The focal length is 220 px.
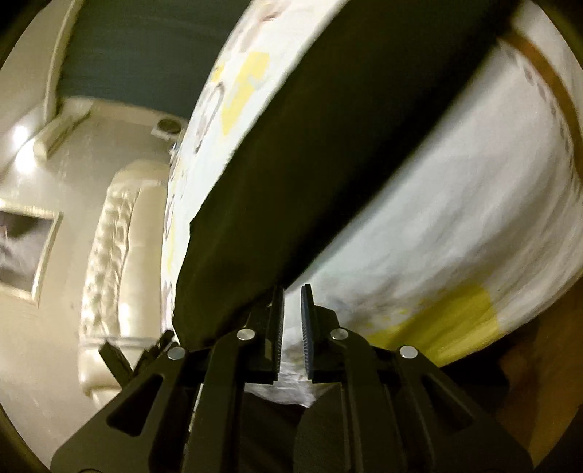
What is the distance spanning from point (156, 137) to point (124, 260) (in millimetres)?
2015

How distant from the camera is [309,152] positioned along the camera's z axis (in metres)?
0.143

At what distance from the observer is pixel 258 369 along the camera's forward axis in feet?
0.207

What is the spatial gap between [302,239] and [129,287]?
1.378 metres

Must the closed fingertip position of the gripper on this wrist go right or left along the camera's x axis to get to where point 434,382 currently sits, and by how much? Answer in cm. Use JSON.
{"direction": "right", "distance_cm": 4.2}

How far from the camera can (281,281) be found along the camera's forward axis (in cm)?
16.6

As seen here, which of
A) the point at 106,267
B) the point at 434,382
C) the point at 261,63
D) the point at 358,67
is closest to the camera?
the point at 434,382

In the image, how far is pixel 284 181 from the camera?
16.2cm

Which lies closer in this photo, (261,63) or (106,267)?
(261,63)

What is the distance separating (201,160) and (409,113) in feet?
1.775

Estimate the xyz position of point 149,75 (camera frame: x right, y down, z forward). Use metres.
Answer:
(-1.845, -2.081, 1.900)

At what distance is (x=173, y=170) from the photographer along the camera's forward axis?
60.56 inches

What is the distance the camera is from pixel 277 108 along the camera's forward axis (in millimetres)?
187

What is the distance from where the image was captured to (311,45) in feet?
0.528

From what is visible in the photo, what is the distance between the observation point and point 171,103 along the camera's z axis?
2.367m

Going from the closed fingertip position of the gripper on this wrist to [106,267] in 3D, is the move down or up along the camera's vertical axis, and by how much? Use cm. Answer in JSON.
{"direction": "down", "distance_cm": 17.7}

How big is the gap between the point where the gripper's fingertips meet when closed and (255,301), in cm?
6.9

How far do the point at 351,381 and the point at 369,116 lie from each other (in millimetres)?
121

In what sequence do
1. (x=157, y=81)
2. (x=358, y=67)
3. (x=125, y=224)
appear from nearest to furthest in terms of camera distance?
1. (x=358, y=67)
2. (x=125, y=224)
3. (x=157, y=81)

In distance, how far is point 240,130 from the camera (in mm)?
287

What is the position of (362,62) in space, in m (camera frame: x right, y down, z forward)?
(0.046, -0.113, 0.109)

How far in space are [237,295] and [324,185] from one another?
138mm

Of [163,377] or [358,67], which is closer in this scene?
[163,377]

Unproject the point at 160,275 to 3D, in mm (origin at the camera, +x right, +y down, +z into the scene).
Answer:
(-819, 250, 1210)

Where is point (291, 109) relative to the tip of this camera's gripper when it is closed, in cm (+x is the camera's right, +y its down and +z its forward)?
(-0.1, -14.2, 3.8)
